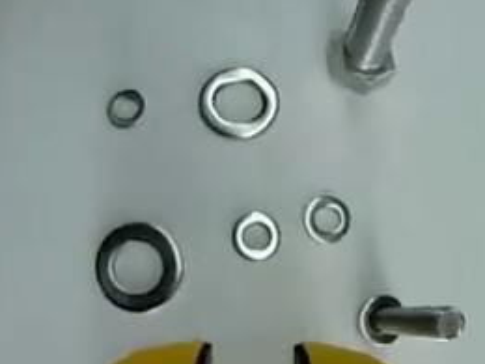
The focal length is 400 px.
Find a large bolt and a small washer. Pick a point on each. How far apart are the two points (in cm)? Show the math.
Large bolt: pixel (360, 60), depth ≈ 16.2 cm
Small washer: pixel (252, 219), depth ≈ 15.7 cm
Gap across the image ≈ 8.2 cm
Depth gap = 16.2 - 15.7 = 0.5 cm
Total distance = √(gap across the image² + depth gap²) = √(8.2² + 0.5²) = 8.2 cm
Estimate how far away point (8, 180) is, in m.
0.166
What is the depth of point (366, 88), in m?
0.171
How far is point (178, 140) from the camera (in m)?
0.169
